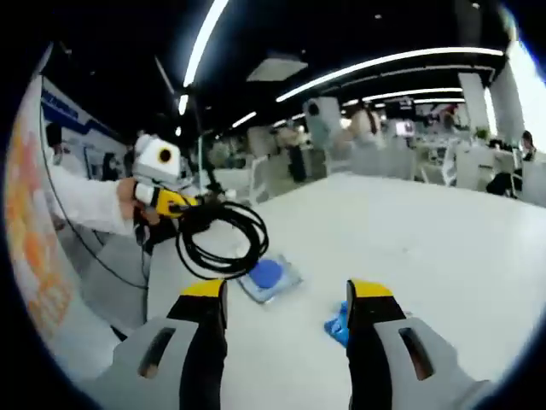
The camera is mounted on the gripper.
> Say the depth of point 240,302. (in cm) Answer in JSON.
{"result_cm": 32.8}
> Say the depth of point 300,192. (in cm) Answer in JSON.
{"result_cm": 98.0}
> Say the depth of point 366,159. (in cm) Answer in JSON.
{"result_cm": 108.6}
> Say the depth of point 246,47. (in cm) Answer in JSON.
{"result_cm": 213.8}
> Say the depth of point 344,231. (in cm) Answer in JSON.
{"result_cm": 52.5}
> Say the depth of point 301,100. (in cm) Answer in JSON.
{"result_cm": 449.9}
